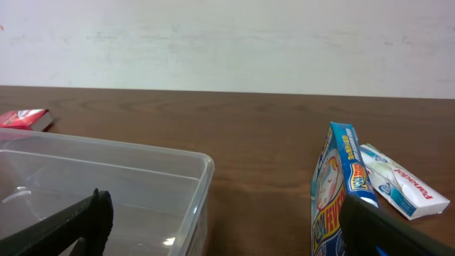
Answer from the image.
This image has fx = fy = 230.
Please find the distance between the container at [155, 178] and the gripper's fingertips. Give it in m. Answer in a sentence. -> The straight-line distance between the gripper tips and the container at [155, 178] is 0.189 m.
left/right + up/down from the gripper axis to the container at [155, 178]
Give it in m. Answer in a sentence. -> In the gripper frame, pointing the fingers straight at the container at [155, 178] calls for a shift of 0.081 m left and 0.093 m down.
